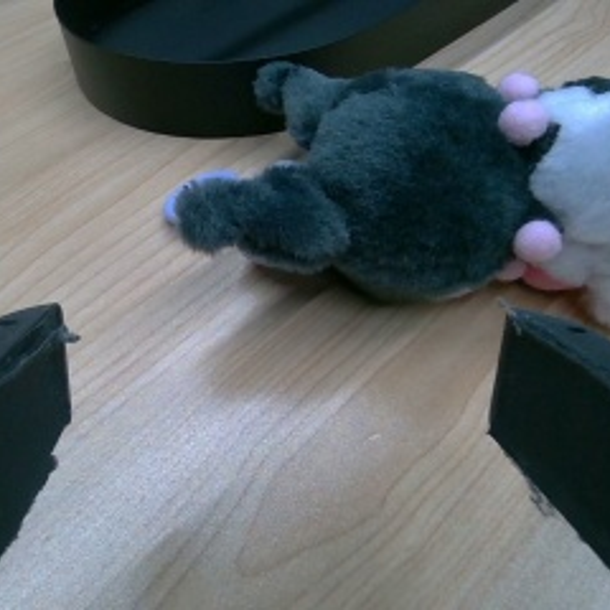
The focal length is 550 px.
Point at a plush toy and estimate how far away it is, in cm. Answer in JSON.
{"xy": [466, 184], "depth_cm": 12.7}
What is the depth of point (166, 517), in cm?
12.6
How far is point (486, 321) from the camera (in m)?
0.152
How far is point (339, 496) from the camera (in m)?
0.126
